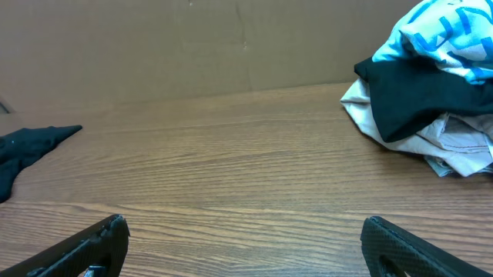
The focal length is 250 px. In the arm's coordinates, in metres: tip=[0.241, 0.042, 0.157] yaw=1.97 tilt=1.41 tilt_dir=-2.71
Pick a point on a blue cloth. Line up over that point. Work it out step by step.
Blue cloth: pixel (442, 31)
Where the gripper would land: below the image
Gap right in the image ≈ 0.223 m
Gap up in the image ≈ 0.242 m
Image right, in the arm's axes = (cos(yaw), sin(yaw)) = (cos(1.97), sin(1.97)) = (-0.389, 0.921)
Image up, in the arm's axes = (-sin(yaw), cos(yaw)) = (-0.921, -0.389)
Move = gap right × image right + gap up × image up = 0.223 × (-0.389, 0.921) + 0.242 × (-0.921, -0.389) = (-0.310, 0.111) m
Target = tip + move = (0.241, 0.042) + (-0.310, 0.111) = (-0.069, 0.153) m
Distance to move = √((-0.310)² + 0.111²) = 0.329 m
Lined up already (within 0.02 m)? 0.329 ≥ 0.02, so no
